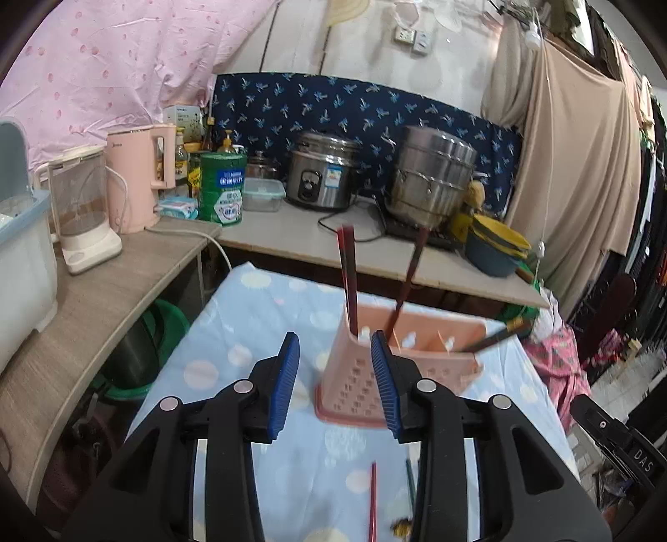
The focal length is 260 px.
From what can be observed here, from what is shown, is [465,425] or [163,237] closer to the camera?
[465,425]

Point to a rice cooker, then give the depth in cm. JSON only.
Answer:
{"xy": [323, 175], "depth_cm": 78.1}

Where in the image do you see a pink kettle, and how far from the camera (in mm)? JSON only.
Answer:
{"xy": [139, 179], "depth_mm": 419}

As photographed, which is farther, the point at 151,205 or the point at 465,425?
the point at 151,205

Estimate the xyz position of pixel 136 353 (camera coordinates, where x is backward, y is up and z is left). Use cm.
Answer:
(-43.9, -19.1, 45.4)

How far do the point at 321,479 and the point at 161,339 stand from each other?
556 mm

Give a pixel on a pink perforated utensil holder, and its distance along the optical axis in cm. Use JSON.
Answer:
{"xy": [434, 365], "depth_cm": 22.3}

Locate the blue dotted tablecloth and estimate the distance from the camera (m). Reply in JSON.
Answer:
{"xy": [258, 317], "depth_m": 0.401}

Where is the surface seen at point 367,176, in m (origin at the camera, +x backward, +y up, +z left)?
(-1.079, 0.415, -0.148)

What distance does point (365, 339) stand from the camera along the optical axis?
0.908ft

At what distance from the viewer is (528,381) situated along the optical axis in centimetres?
38.0

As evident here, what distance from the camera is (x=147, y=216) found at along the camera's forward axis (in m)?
0.476

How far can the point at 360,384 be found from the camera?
23.8 centimetres

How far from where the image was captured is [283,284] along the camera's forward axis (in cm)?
49.8

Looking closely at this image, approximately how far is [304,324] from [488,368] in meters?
0.361

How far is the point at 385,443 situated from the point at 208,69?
1.258 meters

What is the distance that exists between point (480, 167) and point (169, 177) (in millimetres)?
1159

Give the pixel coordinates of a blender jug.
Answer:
[81, 208]

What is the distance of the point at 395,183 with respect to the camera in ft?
2.558

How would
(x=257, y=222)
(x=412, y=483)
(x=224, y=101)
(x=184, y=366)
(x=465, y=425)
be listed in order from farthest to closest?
(x=224, y=101)
(x=257, y=222)
(x=184, y=366)
(x=412, y=483)
(x=465, y=425)

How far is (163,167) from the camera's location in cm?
45.9

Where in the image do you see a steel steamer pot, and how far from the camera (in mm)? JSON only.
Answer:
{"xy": [431, 179], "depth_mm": 686}

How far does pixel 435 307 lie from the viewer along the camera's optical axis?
2.605 ft
